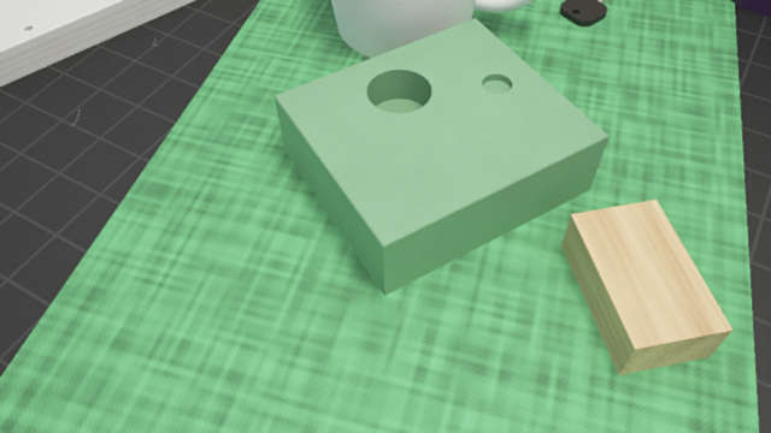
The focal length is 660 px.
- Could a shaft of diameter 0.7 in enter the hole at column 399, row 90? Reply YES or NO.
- YES
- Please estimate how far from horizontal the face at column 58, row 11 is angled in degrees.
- 0 deg
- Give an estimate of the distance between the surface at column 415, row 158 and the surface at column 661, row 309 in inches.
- 3.9 in
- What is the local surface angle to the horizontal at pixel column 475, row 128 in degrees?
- 0 deg
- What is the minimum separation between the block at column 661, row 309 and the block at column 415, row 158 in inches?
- 0.6 in
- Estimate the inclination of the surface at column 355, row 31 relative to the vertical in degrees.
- 6 deg
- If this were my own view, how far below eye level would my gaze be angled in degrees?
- 52 deg
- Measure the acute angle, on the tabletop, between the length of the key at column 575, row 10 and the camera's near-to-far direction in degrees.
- 54 deg
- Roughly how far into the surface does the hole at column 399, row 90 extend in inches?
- 0.6 in
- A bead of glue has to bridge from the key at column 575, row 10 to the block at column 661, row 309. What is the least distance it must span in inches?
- 5.2 in
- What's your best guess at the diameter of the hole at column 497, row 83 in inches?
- 0.5 in
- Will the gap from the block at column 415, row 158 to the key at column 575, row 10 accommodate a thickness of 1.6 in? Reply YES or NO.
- YES
